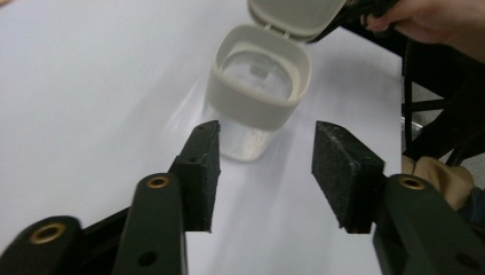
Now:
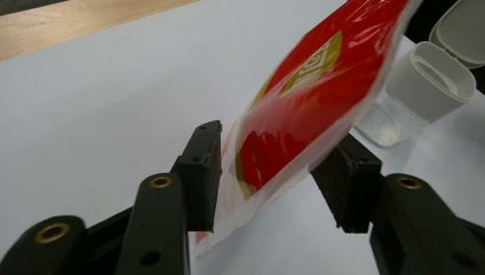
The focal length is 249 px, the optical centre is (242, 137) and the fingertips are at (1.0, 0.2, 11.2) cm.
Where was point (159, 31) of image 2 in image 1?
out of view
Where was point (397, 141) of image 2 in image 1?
[259, 154]
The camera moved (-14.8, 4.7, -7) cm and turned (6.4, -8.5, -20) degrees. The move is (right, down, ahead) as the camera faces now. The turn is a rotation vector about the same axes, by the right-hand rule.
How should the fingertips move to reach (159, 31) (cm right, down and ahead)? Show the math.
Same point in image 1: out of view, so can't triangulate
Estimated depth ≈ 30.6 cm
Right of the camera = (x − centre x) × depth ÷ focal length = (159 − 242) × 30.6 ÷ 249 = -10.2 cm
Down from the camera = (y − centre y) × depth ÷ focal length = (31 − 137) × 30.6 ÷ 249 = -13.0 cm
From the fingertips = (right, down, depth) − fingertips = (-10.2, -13.0, 30.6) − (1.0, 0.2, 11.2) = (-11.2, -13.2, 19.4) cm
Would the fingertips close on that exact spot? no
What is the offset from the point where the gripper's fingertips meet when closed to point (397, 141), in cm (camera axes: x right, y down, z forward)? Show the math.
Same point in image 1: (259, 154)
Lens distortion: small
With the camera's turn undone = (259, 154) rotated by (-6.4, 8.5, 20) degrees = (285, 194)
Parallax in x = 285 − 397 = -112 px
Pixels from centre = 285 − 242 = 43 px
Depth = (focal length × move right − pixels from centre × move ahead) ÷ parallax = (249 × (-14.8) − 43 × (-7)) ÷ (-112) = (-3685.2 − (-301)) ÷ (-112) = -3384.2 ÷ (-112) = 30.2 cm
Right of the camera = (x − centre x) × depth ÷ focal length = (397 − 242) × 30.2 ÷ 249 = 18.8 cm
Down from the camera = (y − centre y) × depth ÷ focal length = (141 − 137) × 30.2 ÷ 249 = 0.5 cm
From the fingertips = (right, down, depth) − fingertips = (18.8, 0.5, 30.2) − (1.0, 0.2, 11.2) = (17.8, 0.3, 19.0) cm
Would the fingertips close on that exact spot? no
